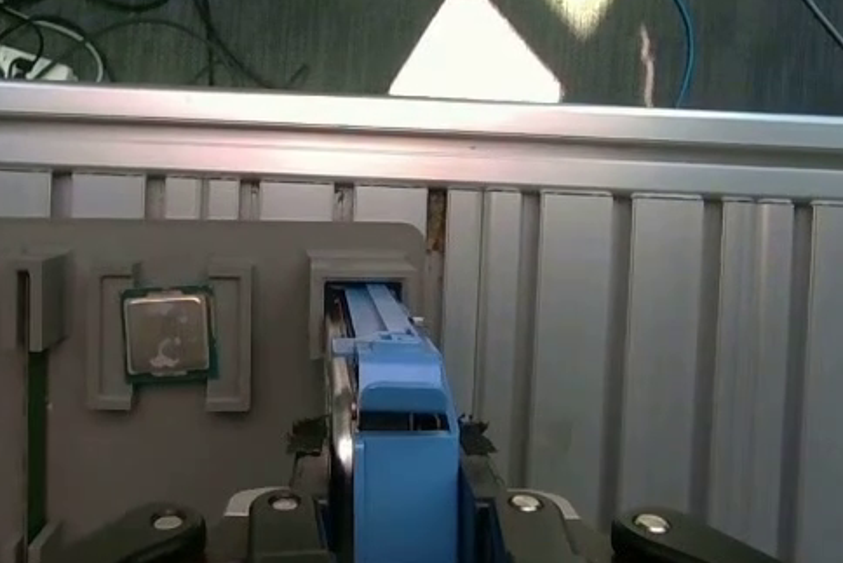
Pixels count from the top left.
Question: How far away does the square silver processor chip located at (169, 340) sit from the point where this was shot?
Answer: approximately 27.0cm

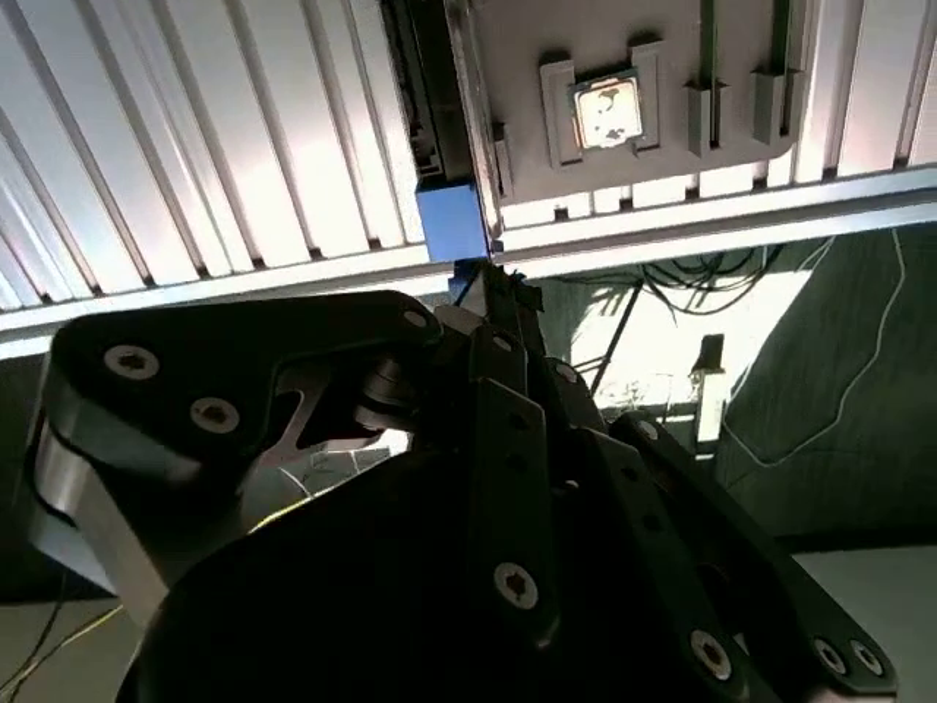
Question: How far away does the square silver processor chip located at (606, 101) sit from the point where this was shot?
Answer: approximately 30.5cm

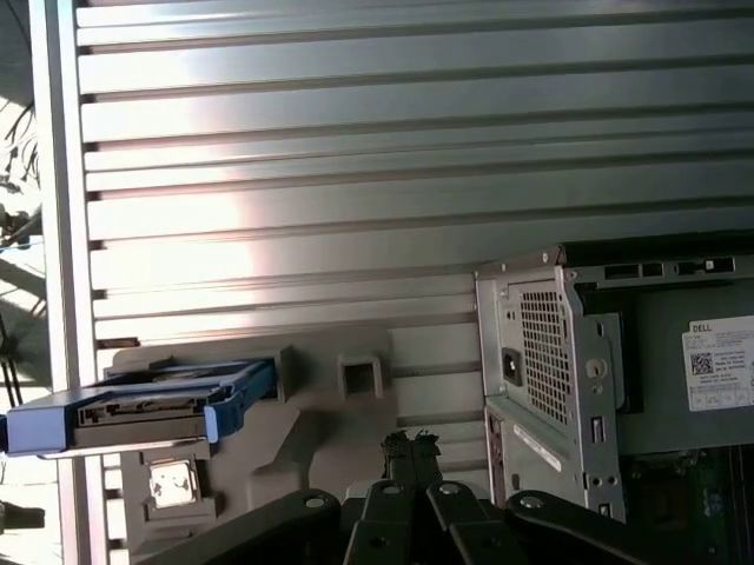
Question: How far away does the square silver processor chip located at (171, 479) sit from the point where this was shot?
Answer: approximately 34.7cm

